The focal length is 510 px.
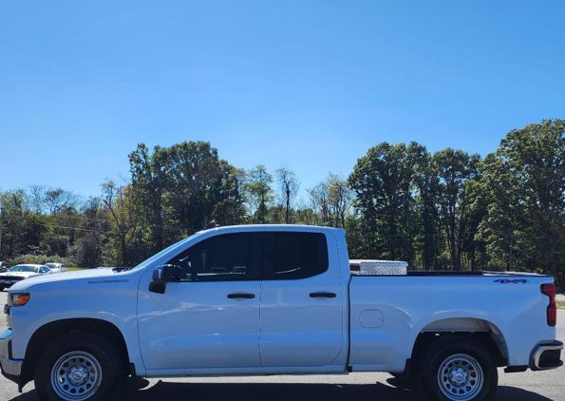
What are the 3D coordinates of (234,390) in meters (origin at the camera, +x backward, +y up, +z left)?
(-6.77, -2.54, 0.65)

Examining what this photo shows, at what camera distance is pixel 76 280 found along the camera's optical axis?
553 centimetres

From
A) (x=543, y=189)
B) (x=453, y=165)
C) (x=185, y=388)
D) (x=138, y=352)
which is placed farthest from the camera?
(x=453, y=165)

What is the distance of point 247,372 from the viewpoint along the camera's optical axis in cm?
555

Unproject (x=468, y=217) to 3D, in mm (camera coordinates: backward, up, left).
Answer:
(-66476, -2183, -24385)

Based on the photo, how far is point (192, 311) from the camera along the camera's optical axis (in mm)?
5463

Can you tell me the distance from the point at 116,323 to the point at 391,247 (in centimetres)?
5762

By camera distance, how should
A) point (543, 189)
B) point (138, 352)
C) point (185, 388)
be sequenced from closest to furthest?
point (138, 352)
point (185, 388)
point (543, 189)

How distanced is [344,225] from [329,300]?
5978 cm

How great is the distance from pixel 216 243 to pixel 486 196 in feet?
173

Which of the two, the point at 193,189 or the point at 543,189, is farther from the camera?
the point at 193,189

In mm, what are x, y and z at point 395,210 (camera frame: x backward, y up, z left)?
(-61933, -1223, -13801)

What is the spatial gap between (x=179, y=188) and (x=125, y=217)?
12.9 m

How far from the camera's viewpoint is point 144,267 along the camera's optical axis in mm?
5663

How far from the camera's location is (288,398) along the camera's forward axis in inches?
251

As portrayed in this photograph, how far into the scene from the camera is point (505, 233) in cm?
5008

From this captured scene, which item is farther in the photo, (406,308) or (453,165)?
(453,165)

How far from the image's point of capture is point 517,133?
5051 cm

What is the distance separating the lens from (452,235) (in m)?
67.0

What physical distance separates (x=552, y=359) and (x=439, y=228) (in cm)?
6244

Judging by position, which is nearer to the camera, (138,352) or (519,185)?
(138,352)

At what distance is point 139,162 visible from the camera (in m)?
69.6

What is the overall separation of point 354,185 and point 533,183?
69.0 ft
